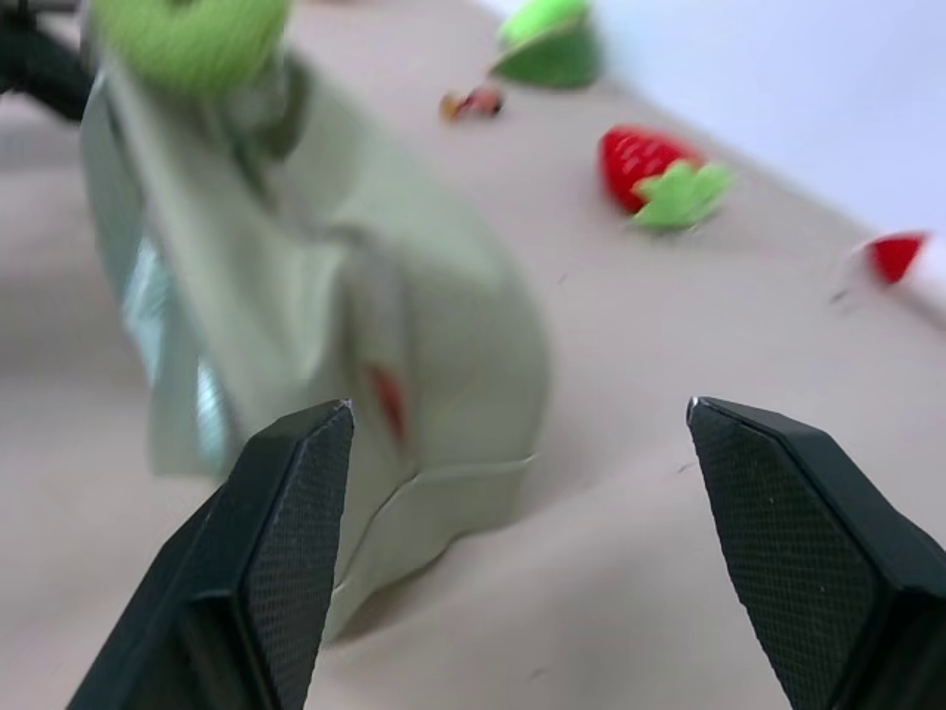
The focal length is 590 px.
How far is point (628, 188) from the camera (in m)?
0.441
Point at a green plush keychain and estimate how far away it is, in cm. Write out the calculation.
Pixel: (198, 48)
Opposite edges: (108, 48), (275, 48)
Size in the image = 275 - 108 = 167 px
Physical size: about 4.4 cm
Distance from the camera = focal length * physical size / size in the image = 590 * 4.4 / 167 = 15.5 cm
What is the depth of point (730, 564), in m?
0.088
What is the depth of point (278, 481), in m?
0.070
